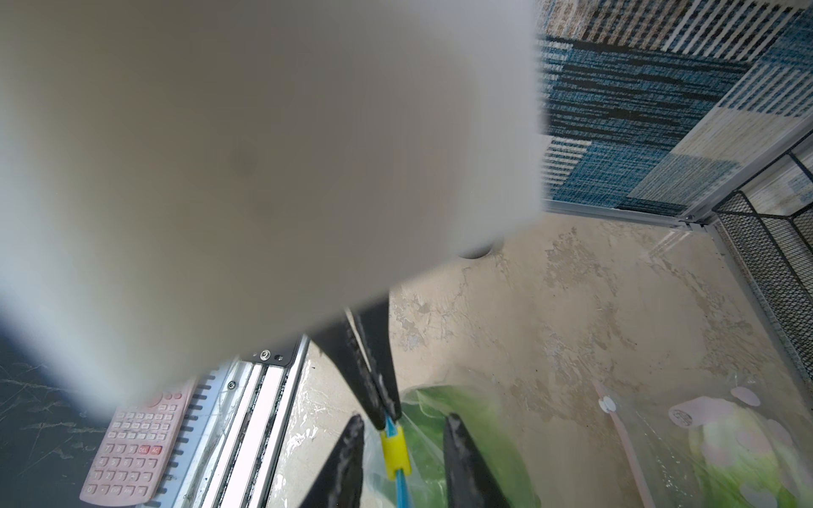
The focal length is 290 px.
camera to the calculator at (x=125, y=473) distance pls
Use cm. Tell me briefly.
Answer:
Estimated at 31.4 cm.
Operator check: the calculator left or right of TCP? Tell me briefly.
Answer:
Left, as far as I can tell.
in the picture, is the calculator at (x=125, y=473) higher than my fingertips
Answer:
No.
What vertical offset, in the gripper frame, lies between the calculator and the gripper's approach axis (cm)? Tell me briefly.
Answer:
Moving 25.7 cm down aligns it.
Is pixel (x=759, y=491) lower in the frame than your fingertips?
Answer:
Yes.
